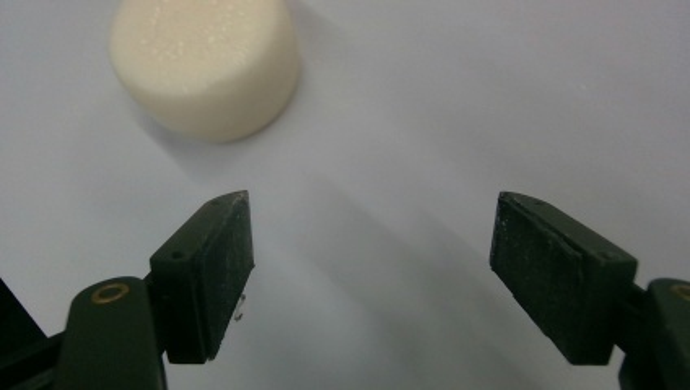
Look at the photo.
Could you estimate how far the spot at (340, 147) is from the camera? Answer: 13.8 centimetres
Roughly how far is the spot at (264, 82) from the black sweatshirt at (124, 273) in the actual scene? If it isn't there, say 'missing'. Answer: missing
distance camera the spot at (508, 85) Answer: 13.7 centimetres
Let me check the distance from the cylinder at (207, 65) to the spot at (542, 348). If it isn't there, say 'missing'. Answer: 14.1 centimetres
